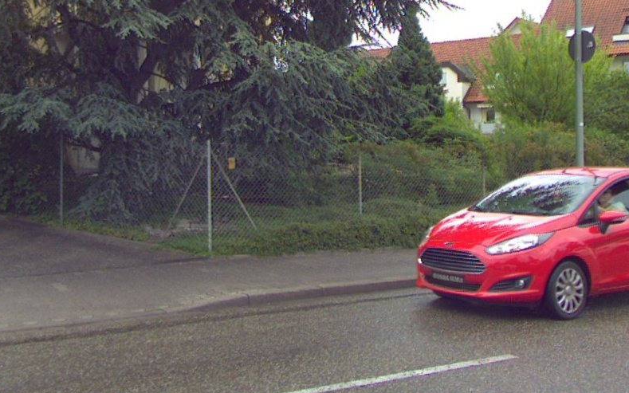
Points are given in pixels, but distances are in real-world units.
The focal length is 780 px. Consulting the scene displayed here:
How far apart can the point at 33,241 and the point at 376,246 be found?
17.4 feet

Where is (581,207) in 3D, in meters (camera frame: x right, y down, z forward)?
(2.79, 0.10, 8.71)

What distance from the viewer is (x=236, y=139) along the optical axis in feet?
39.2

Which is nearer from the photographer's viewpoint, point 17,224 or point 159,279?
point 159,279

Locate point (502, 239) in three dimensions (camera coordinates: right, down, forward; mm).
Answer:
(1892, 407, 8340)

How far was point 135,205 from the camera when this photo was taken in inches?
512

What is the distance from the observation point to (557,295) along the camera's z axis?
8.35 m

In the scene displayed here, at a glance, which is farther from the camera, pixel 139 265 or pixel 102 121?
pixel 102 121

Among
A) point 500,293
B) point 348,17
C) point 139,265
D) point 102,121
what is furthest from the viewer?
point 348,17

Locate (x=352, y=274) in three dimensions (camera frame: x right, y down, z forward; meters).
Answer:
(0.45, 0.92, 9.94)

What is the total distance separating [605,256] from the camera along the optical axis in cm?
837

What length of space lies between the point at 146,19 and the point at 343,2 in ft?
15.8

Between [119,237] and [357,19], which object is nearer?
[119,237]

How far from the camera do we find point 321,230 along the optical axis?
40.0 feet

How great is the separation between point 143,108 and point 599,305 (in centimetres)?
708

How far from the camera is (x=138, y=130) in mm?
11839

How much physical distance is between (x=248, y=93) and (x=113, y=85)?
8.30ft

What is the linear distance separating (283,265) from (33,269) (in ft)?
10.7

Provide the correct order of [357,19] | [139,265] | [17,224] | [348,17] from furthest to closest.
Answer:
[357,19]
[348,17]
[17,224]
[139,265]

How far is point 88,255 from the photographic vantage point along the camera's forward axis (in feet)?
34.6

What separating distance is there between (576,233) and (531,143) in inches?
340

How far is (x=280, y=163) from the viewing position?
12511 mm

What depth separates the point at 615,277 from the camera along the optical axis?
864 cm
